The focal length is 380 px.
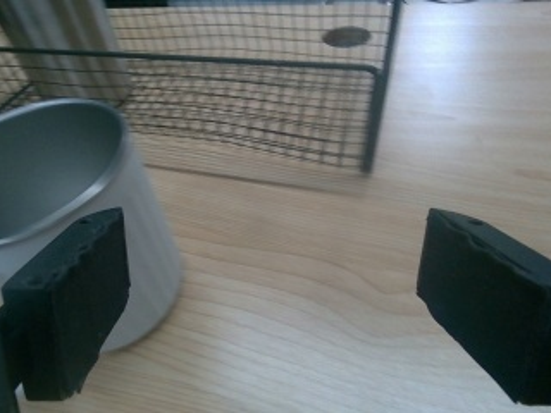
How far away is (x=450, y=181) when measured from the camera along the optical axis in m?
0.253

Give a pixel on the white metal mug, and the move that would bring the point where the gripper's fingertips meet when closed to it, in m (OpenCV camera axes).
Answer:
(23, 207), offset (-0.122, -0.006, 0.059)

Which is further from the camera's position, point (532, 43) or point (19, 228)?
point (532, 43)

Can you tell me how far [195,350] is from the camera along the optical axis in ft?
0.617

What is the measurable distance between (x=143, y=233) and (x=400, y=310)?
0.436 feet

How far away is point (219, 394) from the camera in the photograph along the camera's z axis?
0.174 m

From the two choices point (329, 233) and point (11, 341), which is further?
point (329, 233)

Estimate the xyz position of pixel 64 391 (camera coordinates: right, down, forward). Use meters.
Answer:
(-0.036, 0.032, 0.061)

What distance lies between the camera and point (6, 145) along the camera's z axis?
16.2cm

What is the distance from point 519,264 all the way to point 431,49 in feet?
1.160

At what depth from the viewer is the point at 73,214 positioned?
0.116 metres

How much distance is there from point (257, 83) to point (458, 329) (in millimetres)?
305

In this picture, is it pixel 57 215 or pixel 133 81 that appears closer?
pixel 57 215

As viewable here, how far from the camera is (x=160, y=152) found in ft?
0.970

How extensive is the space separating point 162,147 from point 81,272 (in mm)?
248

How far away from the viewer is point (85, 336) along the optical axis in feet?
0.220

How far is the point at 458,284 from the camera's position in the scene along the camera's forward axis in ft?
0.266

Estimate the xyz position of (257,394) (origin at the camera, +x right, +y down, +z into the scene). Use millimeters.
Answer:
(-9, 88, 173)
